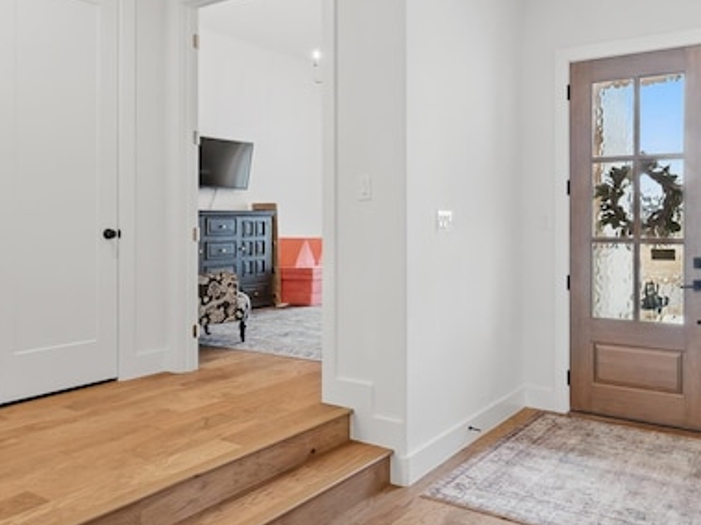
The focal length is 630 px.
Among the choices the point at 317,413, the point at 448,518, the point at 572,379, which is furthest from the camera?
the point at 572,379

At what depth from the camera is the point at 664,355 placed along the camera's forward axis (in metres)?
3.60

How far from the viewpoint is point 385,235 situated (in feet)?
10.1

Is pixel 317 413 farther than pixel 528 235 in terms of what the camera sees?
No

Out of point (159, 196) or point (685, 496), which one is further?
point (159, 196)

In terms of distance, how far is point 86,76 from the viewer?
385 centimetres

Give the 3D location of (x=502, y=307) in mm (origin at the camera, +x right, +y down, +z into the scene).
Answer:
(972, 289, 3916)

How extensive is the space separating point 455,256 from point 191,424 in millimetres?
1571

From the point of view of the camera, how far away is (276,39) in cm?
708

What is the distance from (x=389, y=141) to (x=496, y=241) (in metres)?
1.17

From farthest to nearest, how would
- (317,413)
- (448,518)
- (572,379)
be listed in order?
(572,379) > (317,413) > (448,518)

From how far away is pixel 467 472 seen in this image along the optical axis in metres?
3.16

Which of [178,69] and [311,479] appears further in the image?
[178,69]

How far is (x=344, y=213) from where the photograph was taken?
10.6ft

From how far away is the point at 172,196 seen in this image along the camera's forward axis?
13.9 feet

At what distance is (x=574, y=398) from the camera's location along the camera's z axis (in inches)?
156

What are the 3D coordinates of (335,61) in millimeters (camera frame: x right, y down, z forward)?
(-69, -1039, 3222)

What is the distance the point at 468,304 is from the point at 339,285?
80 cm

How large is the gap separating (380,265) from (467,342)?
0.81m

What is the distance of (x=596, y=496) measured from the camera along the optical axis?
279cm

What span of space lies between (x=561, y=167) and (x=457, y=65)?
1.05m

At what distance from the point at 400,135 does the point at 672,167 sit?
1757 mm

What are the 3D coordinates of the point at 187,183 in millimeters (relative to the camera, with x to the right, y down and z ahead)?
(-1033, -517, 4220)
